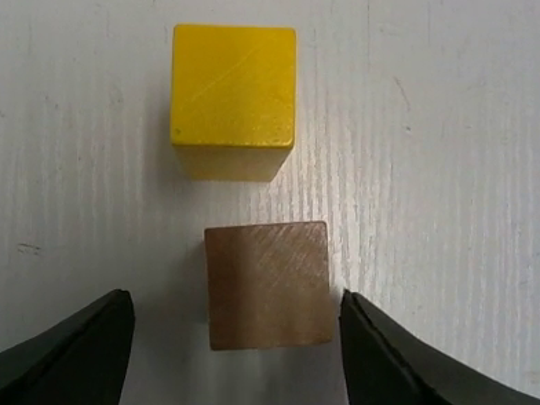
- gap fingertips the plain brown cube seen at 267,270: 47 mm
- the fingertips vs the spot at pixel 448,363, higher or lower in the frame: higher
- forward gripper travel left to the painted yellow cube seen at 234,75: 11 mm
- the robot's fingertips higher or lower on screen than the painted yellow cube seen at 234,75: lower
